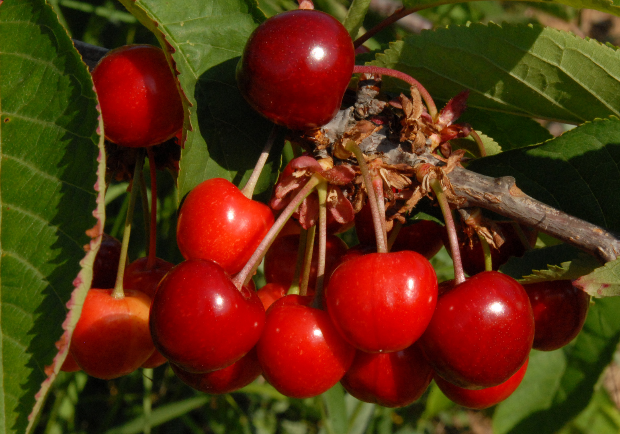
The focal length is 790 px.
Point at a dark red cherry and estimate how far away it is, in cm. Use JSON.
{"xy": [296, 67], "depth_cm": 14.6}
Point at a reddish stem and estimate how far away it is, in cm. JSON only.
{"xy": [152, 209], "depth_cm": 17.7}
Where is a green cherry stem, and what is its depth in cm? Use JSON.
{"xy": [127, 226], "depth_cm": 17.0}
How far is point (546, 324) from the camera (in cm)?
16.0
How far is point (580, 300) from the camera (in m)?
0.161
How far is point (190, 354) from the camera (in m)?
0.139
